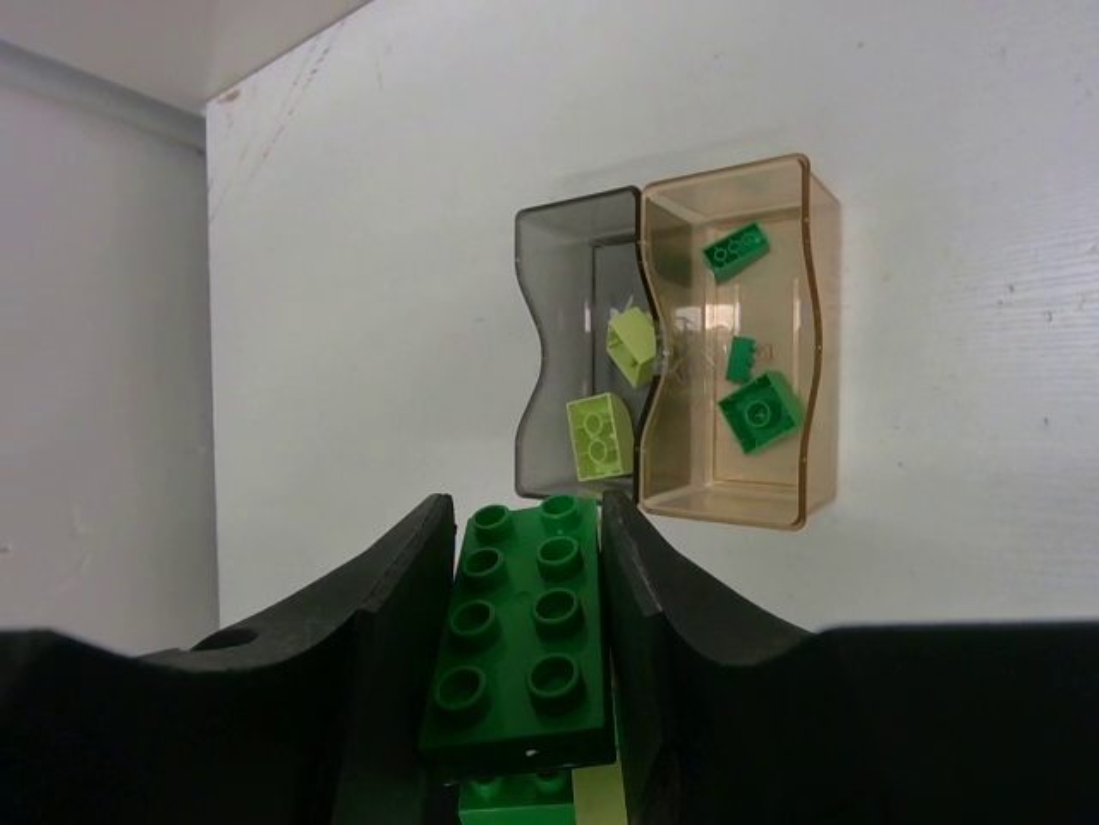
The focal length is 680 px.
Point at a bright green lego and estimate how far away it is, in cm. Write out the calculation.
Location: (601, 428)
Edge pixels: (595, 396), (608, 476)
Span in pixels = √((608 − 595)² + (476 − 396)²) = 81 px
Real span ≈ 4.7 cm
Distance from the camera = focal length × real span / span in pixels = 680 × 4.7 / 81 = 39.5 cm
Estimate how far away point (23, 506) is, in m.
0.668
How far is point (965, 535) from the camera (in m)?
0.303
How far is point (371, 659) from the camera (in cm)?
7.8
